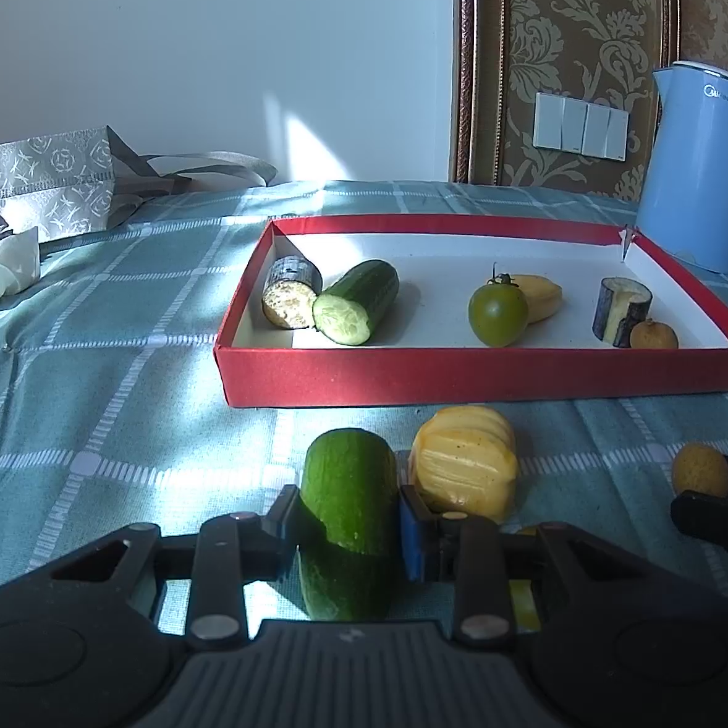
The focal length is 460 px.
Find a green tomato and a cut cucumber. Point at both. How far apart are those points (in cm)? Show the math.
Green tomato: at (497, 307), depth ≈ 23.2 cm
Cut cucumber: at (350, 309), depth ≈ 23.3 cm
Difference in the image plane ≈ 7.7 cm
Depth difference = 23.3 − 23.2 = 0.1 cm
Distance = √(difference in the image plane² + depth difference²) = √(7.7² + 0.1²) = 7.7 cm
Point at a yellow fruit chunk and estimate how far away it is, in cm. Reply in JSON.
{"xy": [699, 469], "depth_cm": 14.2}
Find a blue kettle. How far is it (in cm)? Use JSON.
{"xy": [703, 187], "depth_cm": 35.2}
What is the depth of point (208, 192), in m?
0.546
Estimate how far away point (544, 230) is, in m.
0.346
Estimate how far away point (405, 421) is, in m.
0.210
